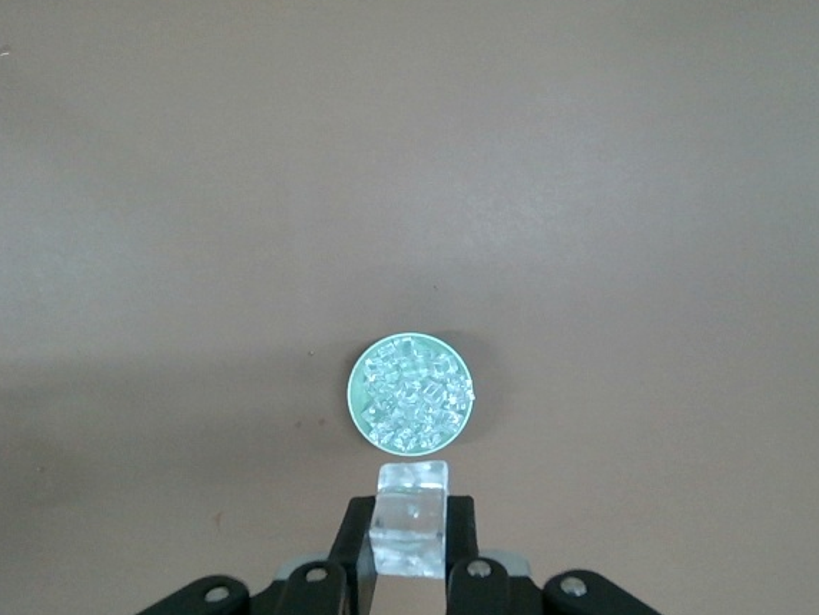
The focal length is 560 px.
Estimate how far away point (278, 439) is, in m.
0.647
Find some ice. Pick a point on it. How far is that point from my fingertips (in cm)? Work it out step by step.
Where the fingertips would meet: at (410, 526), depth ≈ 16.4 cm
Ice: at (410, 509), depth ≈ 14.9 cm
Ahead = object depth − fingertip depth = 14.9 − 16.4 = -1.5 cm
Right of the fingertips ≈ 0.1 cm
Down from the fingertips ≈ -1.0 cm
Total distance = √(ahead² + right² + down²) = √((-1.5)² + 0.1² + (-1.0)²) = 1.8 cm
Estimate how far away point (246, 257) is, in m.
0.625
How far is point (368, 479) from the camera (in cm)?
65.5
